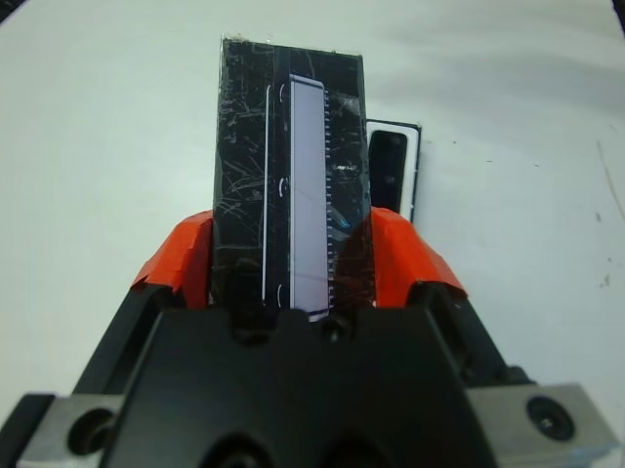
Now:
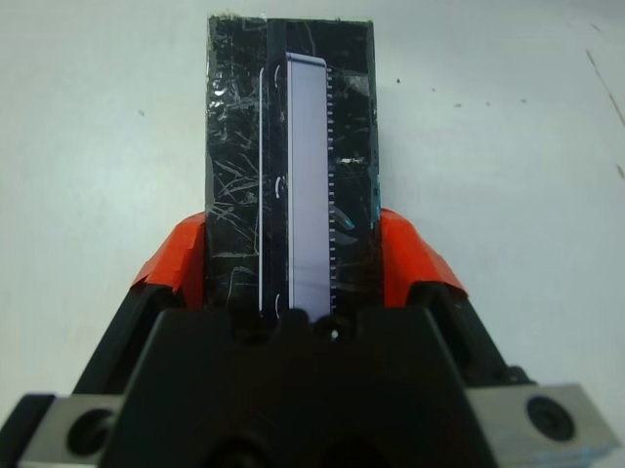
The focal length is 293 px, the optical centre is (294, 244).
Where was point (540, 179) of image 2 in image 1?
[535, 204]
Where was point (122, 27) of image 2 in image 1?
hidden
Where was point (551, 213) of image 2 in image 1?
[537, 223]
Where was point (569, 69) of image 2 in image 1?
[579, 146]
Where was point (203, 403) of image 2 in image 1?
on the gripper
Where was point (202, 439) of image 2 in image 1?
on the gripper
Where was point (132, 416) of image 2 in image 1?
on the gripper
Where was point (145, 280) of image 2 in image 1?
on the gripper
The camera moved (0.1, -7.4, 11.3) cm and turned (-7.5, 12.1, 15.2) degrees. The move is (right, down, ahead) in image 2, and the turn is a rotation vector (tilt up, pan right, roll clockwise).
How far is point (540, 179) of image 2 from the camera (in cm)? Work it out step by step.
Match in image 1: (535, 204)
Lens distortion: small
With the camera's turn undone = (535, 204) rotated by (7.5, -12.1, -15.2) degrees = (432, 123)
Disparity in x = 432 − 540 = -108 px
Pixels from centre = 432 − 294 = 138 px
Depth = (focal length × move right − pixels from centre × move ahead) ÷ disparity = (293 × 0.1 − 138 × 11.3) ÷ (-108) = (29.3 − 1559.4) ÷ (-108) = -1530.1 ÷ (-108) = 14.2 cm
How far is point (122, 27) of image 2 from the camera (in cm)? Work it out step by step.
Match in image 1: hidden, so can't triangulate
Depth by eye ≈ 17.8 cm
